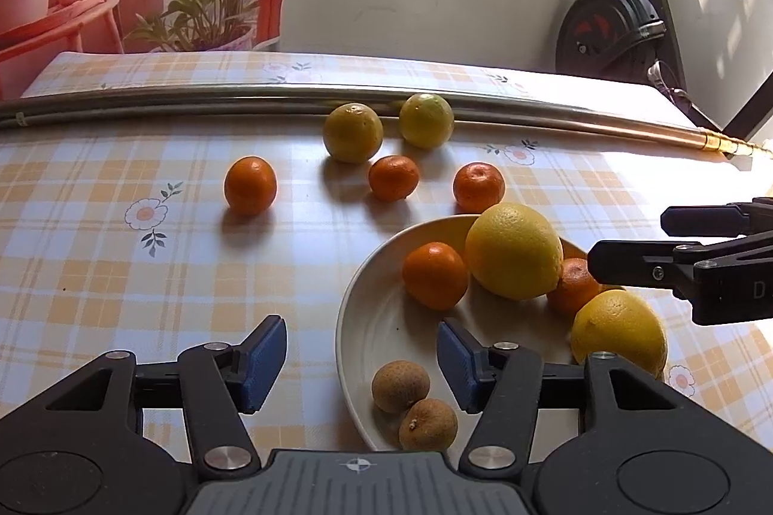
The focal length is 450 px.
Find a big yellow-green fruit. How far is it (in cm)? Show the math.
Position in the image: (512, 248)
Endpoints: (504, 297), (523, 205)
Size in the image = sqrt((523 - 504)^2 + (297 - 205)^2) = 94 px
True size: about 5.5 cm
Depth = focal length * true size / size in the image = 450 * 5.5 / 94 = 26.3 cm
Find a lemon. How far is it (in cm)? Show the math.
Position in the image: (426, 121)
Endpoints: (426, 93), (426, 149)
Size in the image = 149 - 93 = 56 px
True size: about 4.7 cm
Depth = focal length * true size / size in the image = 450 * 4.7 / 56 = 37.8 cm
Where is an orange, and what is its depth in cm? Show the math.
Position in the image: (432, 273)
Endpoints: (408, 253), (463, 296)
Size in the image = sqrt((463 - 408)^2 + (296 - 253)^2) = 70 px
True size: about 4.0 cm
Depth = focal length * true size / size in the image = 450 * 4.0 / 70 = 25.7 cm
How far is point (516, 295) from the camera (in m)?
0.248
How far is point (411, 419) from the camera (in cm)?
17.8
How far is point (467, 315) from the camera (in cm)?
25.7
